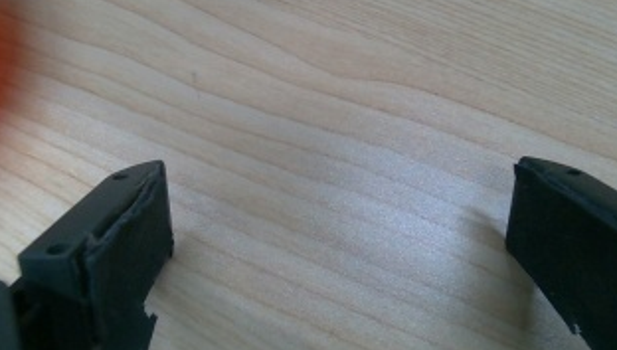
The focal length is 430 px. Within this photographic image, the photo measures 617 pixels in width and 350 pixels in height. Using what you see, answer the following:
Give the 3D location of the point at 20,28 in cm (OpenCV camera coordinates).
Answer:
(-9.1, -4.6, 13.2)

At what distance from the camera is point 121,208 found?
70mm

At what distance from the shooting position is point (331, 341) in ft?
0.311

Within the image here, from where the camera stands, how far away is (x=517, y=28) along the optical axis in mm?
134

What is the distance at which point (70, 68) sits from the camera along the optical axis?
0.410 ft

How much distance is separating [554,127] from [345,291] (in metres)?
0.074

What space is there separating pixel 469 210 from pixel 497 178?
1.2 centimetres

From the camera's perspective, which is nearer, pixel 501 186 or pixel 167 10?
pixel 501 186

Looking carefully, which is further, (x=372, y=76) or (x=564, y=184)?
(x=372, y=76)

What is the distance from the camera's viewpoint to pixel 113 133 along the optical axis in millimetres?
116

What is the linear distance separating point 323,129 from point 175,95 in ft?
0.143

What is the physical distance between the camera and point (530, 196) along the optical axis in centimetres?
8.2

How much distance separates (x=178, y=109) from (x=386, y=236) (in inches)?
2.60

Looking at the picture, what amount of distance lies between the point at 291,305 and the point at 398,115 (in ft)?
0.191

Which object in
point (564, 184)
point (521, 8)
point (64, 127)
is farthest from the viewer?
point (521, 8)

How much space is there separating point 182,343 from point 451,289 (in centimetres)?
6.1

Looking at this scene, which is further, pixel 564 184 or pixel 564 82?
pixel 564 82

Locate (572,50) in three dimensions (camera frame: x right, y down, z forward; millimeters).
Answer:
(81, -38, 130)

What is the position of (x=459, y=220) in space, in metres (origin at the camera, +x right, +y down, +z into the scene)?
(0.037, 0.011, 0.107)

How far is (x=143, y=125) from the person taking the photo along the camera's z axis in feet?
0.384

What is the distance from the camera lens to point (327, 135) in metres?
0.116

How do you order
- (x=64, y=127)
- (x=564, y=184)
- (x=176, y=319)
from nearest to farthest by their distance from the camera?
(x=564, y=184) < (x=176, y=319) < (x=64, y=127)

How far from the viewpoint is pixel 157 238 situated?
81 mm
